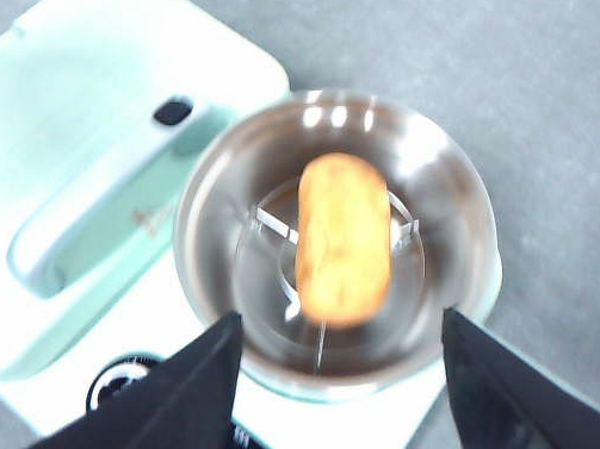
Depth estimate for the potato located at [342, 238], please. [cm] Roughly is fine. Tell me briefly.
The potato located at [342, 238] has a depth from the camera of 26cm.

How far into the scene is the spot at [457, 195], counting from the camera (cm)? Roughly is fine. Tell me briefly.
The estimated depth of the spot at [457, 195] from the camera is 27cm.

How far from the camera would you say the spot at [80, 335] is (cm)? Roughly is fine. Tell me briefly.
The distance between the lens and the spot at [80, 335] is 33cm.

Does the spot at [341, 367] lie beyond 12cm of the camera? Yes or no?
yes

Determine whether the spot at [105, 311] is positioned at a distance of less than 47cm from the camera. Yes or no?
yes

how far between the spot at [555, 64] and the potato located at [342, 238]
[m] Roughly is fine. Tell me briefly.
From the spot at [555, 64] to the potato located at [342, 238] it is 0.34m.

